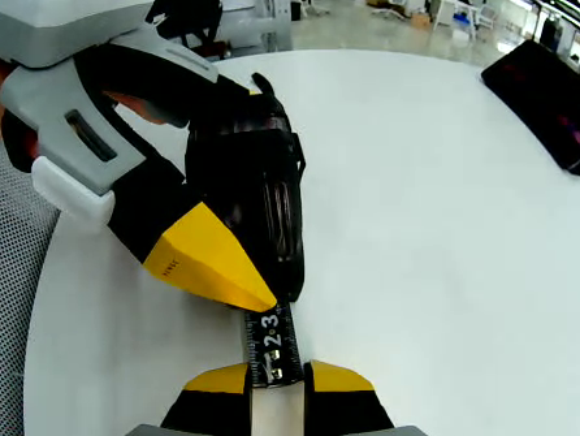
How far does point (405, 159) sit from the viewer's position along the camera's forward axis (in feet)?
0.724

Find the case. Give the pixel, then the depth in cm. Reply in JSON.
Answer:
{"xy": [249, 195], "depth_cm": 11.6}

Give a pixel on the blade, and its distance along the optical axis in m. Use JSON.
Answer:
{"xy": [273, 344], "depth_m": 0.111}

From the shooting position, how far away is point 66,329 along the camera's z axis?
0.137 metres

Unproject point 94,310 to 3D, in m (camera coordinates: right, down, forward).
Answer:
(-0.135, 0.063, 0.148)

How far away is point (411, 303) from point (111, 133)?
0.172 meters

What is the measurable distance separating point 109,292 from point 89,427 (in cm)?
9.8

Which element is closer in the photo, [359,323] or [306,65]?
[359,323]

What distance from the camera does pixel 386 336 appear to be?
137 millimetres

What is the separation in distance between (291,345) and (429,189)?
6.35 inches

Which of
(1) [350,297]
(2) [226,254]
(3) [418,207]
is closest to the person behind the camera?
(2) [226,254]

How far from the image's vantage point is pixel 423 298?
148 millimetres

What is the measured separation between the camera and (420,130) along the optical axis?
0.247m

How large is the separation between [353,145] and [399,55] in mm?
295

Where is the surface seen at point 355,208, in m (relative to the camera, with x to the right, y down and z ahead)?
(0.046, -0.006, 0.191)

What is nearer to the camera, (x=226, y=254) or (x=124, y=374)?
(x=226, y=254)

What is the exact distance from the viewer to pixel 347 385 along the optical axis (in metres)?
0.082

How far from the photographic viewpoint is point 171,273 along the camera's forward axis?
95 mm

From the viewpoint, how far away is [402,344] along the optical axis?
133 mm
